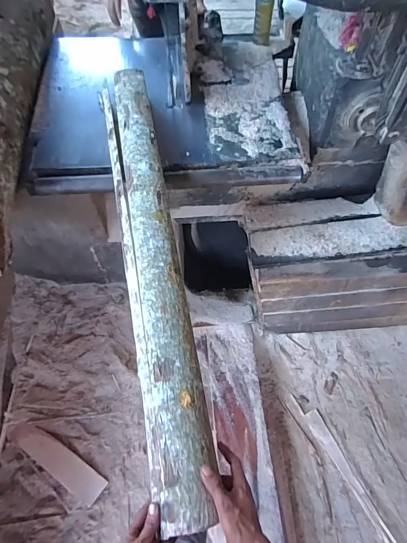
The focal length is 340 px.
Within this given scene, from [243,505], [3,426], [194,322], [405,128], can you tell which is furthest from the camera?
[194,322]

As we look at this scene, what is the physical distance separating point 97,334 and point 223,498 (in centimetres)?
112.7

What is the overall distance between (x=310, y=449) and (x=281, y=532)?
35.6 centimetres

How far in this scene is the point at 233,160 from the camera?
3.248 ft

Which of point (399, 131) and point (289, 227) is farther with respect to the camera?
point (289, 227)

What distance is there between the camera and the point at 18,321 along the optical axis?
1450 millimetres

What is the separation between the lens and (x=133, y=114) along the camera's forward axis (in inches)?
36.90

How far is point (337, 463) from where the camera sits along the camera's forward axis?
1.373 meters

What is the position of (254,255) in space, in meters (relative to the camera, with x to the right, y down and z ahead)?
(0.170, -0.050, 1.110)

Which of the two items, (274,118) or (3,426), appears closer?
(274,118)

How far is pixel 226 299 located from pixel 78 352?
2.280 ft

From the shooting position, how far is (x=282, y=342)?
161.6 centimetres

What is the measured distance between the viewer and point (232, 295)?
1.734 m

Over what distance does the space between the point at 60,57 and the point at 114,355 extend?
3.683ft

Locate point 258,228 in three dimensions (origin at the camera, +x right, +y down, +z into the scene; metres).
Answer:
(0.194, -0.145, 1.181)

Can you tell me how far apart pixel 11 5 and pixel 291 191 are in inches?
43.52

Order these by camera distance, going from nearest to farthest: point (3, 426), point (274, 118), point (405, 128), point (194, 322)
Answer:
point (405, 128) → point (274, 118) → point (3, 426) → point (194, 322)

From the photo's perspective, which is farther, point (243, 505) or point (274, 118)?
point (274, 118)

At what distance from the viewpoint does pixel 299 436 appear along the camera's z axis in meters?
1.437

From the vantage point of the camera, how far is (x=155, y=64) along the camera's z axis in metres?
1.701

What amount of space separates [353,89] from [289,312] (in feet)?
2.686

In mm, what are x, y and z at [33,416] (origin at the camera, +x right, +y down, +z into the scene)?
(-660, 567, 1342)

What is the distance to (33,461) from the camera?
124.3 centimetres
